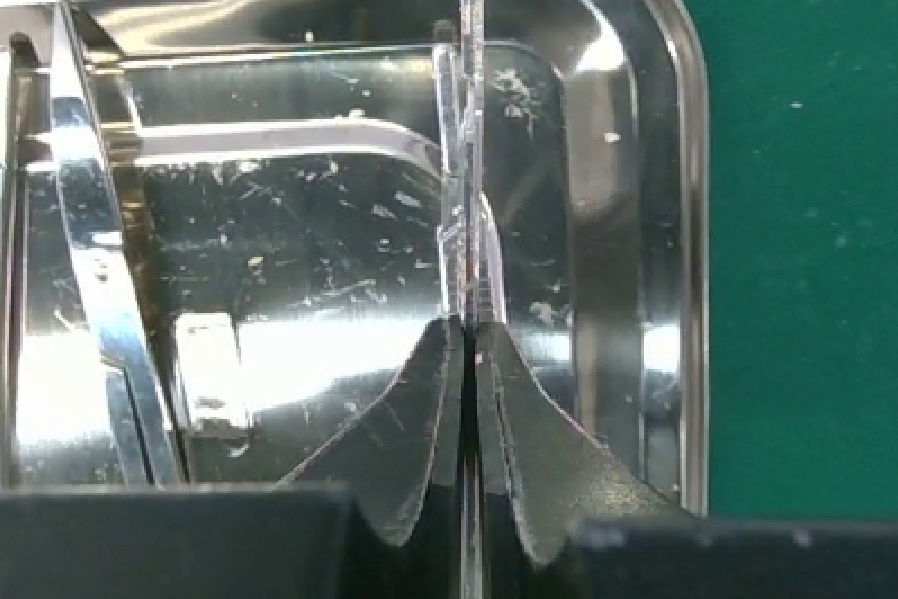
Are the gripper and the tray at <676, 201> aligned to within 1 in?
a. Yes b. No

b.

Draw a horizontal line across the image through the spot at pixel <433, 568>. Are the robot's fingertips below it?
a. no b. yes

a.

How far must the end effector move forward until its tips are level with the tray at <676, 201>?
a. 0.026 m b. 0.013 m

a.

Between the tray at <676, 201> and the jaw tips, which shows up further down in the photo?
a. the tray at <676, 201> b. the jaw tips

b.

